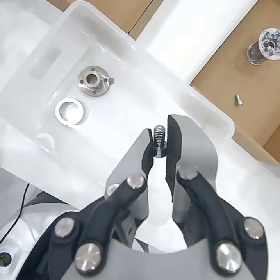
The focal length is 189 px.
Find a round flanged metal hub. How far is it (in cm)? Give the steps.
Pixel: (93, 82)
Opposite edges: (81, 72), (107, 90)
Size in the image = sqrt((107 - 81)**2 + (90 - 72)**2) = 32 px
Physical size ~ 5.9 cm
Depth = focal length * physical size / size in the image = 189 * 5.9 / 32 = 34.8 cm
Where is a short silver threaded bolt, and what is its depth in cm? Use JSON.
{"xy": [159, 136], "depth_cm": 12.0}
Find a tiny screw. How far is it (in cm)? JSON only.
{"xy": [238, 99], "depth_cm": 37.7}
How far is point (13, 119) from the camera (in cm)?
25.9
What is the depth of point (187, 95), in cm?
30.7
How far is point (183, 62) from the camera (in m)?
0.370
